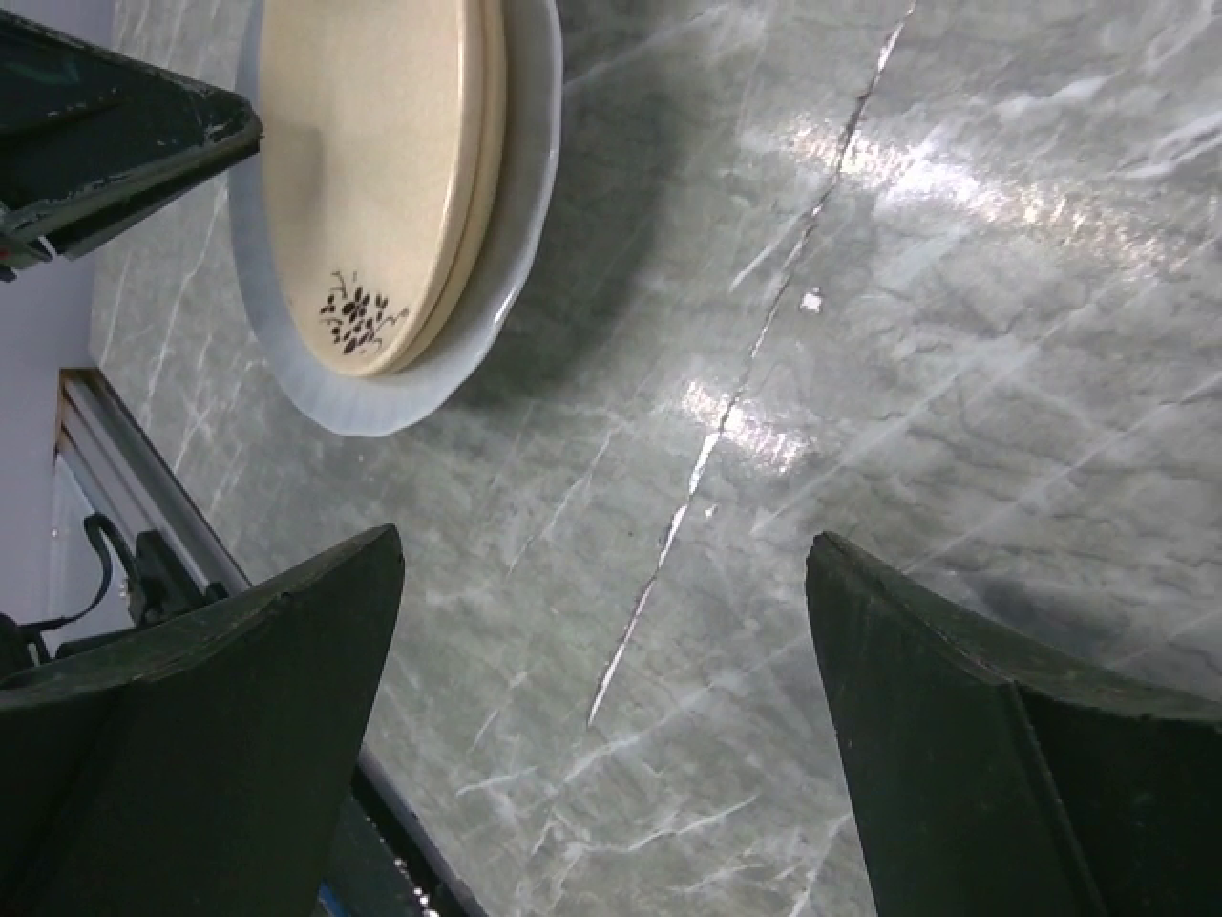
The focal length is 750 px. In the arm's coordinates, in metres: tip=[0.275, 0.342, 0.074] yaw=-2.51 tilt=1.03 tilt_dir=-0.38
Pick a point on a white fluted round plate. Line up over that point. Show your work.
White fluted round plate: at (379, 405)
Where the gripper would land: (760, 515)
Offset right in the image ≈ -0.112 m
Offset up in the image ≈ 0.028 m
Image right, in the arm's axes = (cos(yaw), sin(yaw)) = (cos(-2.51), sin(-2.51)) = (-0.807, -0.590)
Image up, in the arm's axes = (-sin(yaw), cos(yaw)) = (0.590, -0.807)
Move = offset right × image right + offset up × image up = -0.112 × (-0.807, -0.590) + 0.028 × (0.590, -0.807) = (0.107, 0.043) m
Target = tip + move = (0.275, 0.342) + (0.107, 0.043) = (0.382, 0.385) m
Length of the move = √(0.107² + 0.043²) = 0.115 m
Lined up to begin with (within 0.02 m)? 0.115 ≥ 0.02, so no
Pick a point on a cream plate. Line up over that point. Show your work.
Cream plate: at (371, 85)
Where the gripper would land: (760, 515)
Offset right in the image ≈ -0.110 m
Offset up in the image ≈ 0.126 m
Image right, in the arm's axes = (cos(yaw), sin(yaw)) = (cos(-2.51), sin(-2.51)) = (-0.807, -0.590)
Image up, in the arm's axes = (-sin(yaw), cos(yaw)) = (0.590, -0.807)
Move = offset right × image right + offset up × image up = -0.110 × (-0.807, -0.590) + 0.126 × (0.590, -0.807) = (0.163, -0.037) m
Target = tip + move = (0.275, 0.342) + (0.163, -0.037) = (0.438, 0.305) m
Length of the move = √(0.163² + (-0.037)²) = 0.167 m
Lined up to begin with (within 0.02 m)? 0.167 ≥ 0.02, so no
